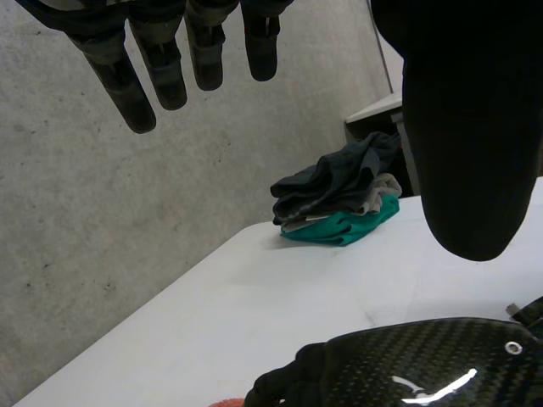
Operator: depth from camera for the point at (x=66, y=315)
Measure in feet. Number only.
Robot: 1.9
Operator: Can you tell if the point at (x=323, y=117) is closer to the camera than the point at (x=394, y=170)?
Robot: yes
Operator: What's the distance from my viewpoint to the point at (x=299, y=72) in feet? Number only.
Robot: 4.7
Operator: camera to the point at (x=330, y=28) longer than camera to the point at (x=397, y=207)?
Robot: yes
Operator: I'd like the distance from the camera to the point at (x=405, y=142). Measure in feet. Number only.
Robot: 5.2
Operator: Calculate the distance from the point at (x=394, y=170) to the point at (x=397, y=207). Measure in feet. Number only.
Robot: 4.2
